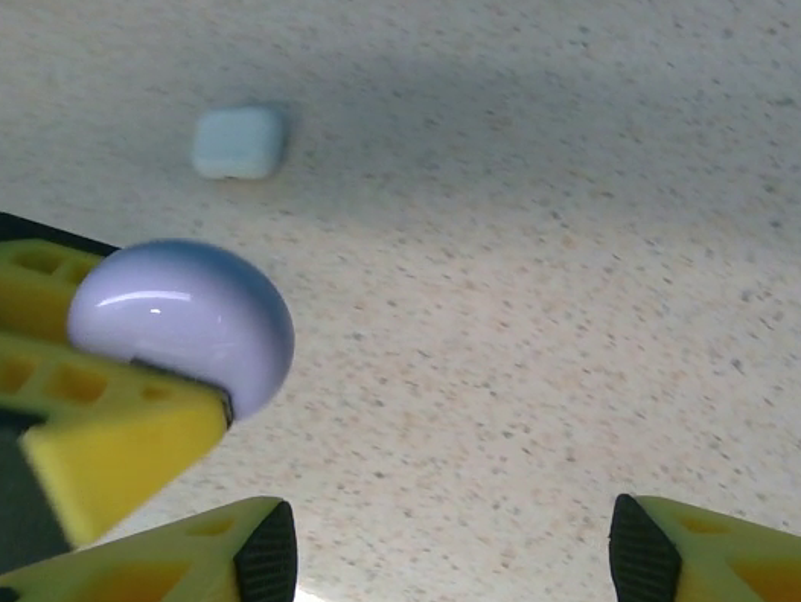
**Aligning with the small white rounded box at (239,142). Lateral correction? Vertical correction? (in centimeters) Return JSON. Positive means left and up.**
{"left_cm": 12.4, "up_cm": 0.2}

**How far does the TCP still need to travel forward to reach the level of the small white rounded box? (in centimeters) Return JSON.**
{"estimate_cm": 29.1}

